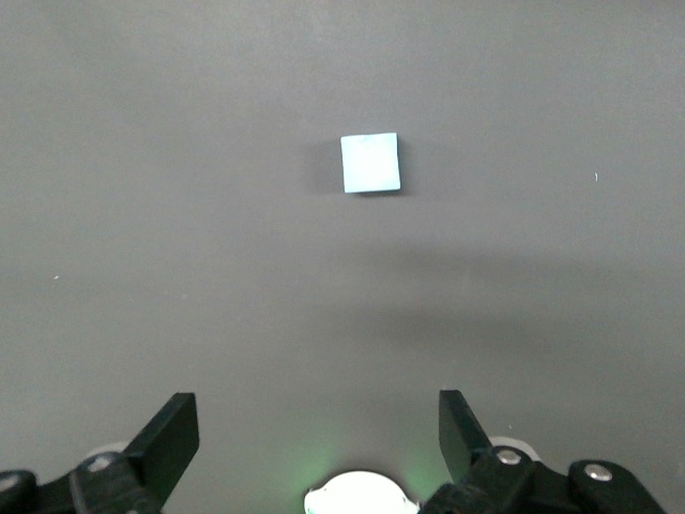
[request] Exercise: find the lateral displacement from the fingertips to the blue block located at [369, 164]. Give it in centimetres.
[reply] 3.6 cm to the right.
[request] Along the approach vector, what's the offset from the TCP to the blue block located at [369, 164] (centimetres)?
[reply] 30.3 cm.
